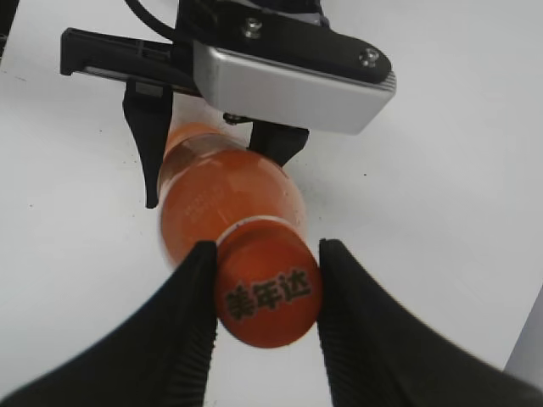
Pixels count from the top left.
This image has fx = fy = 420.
Input: The orange cap at pixel (267, 295) closer than 0.05 m to the lens?
Output: nope
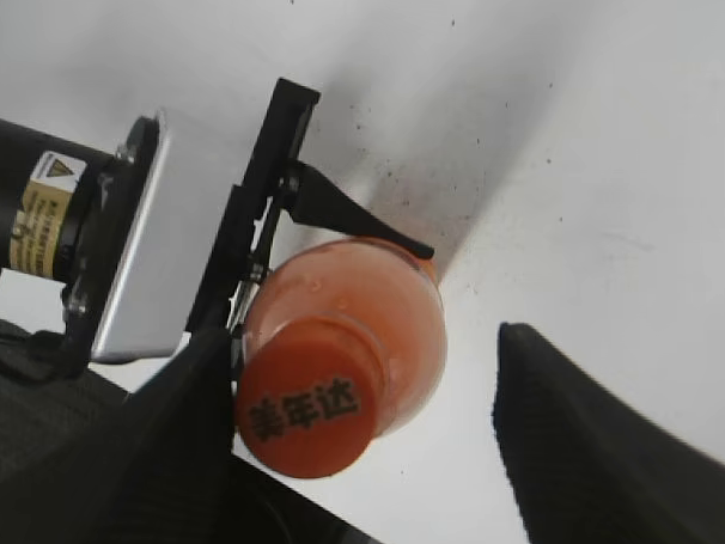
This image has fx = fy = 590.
Input: The cap at pixel (305, 404) closer than 0.062 m to the lens?
Output: nope
